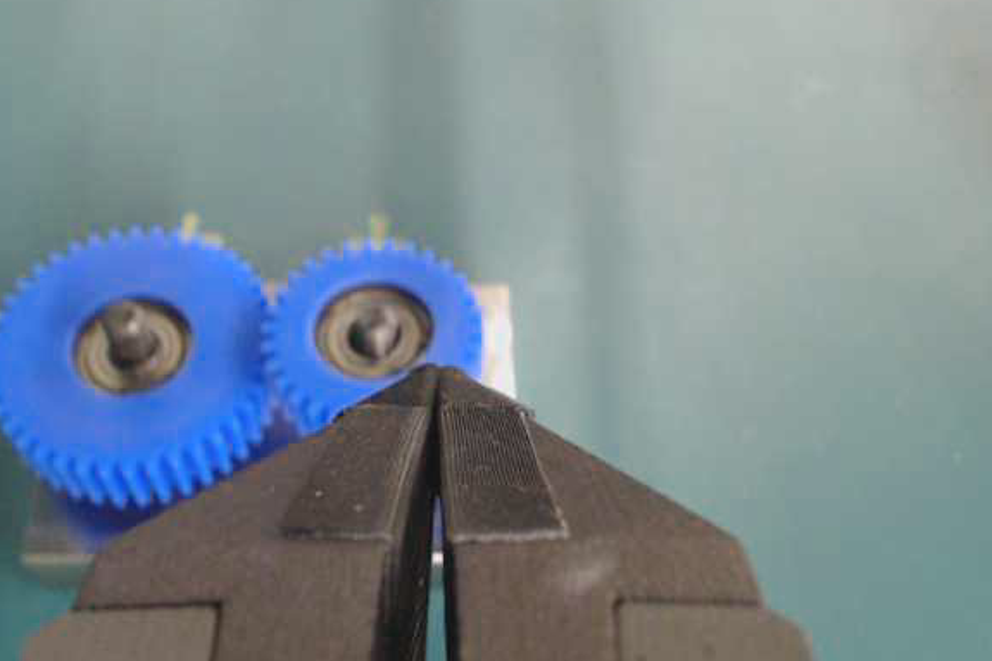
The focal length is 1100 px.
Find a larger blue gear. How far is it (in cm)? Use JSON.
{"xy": [161, 442], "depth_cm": 30.3}
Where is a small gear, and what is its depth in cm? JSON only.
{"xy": [371, 309], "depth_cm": 31.6}
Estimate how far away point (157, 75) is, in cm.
46.6
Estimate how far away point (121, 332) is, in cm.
30.6
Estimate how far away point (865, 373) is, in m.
0.403
